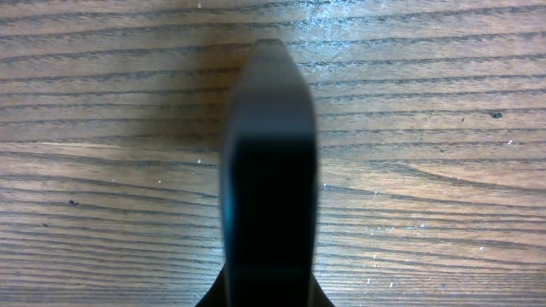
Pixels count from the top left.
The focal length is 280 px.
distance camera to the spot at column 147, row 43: 10.1 cm.
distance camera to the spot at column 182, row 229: 12.6 cm.
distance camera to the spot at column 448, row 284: 14.5 cm.
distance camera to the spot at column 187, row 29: 10.0 cm.
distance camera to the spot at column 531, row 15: 10.5 cm.
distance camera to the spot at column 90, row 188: 11.7 cm.
